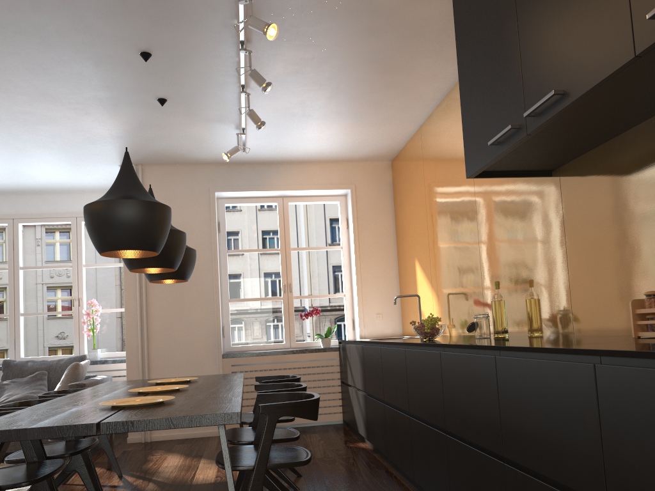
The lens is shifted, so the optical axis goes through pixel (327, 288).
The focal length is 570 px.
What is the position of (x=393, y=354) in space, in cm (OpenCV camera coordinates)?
(43, 43, 368)

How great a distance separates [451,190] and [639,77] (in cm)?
257

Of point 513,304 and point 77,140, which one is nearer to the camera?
point 513,304

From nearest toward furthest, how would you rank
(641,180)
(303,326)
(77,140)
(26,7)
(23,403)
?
(641,180) < (26,7) < (23,403) < (77,140) < (303,326)

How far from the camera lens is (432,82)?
13.8 ft

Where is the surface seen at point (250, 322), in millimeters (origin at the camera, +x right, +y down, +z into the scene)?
(-7648, 3427, 56128)

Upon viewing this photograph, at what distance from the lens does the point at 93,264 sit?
21.6 ft

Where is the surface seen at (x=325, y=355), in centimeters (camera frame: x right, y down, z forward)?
(-2, 71, 589)

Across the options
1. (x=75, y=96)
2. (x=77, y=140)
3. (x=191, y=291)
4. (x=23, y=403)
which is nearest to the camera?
(x=23, y=403)

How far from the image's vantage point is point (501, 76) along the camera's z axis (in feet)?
8.20

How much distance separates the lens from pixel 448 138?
14.7 feet

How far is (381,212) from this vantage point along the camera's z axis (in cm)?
612

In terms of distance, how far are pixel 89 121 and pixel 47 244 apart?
59.6 meters

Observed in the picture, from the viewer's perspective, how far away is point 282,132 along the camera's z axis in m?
5.10

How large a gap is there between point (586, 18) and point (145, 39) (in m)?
2.54

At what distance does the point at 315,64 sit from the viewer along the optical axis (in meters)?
3.84

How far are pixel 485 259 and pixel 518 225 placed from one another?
0.52 m

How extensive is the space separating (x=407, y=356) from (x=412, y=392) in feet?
0.70

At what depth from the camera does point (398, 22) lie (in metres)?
3.36

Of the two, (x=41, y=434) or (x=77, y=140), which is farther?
(x=77, y=140)

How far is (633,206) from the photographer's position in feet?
7.84

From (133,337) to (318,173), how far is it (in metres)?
2.55

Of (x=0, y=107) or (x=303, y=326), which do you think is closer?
(x=0, y=107)
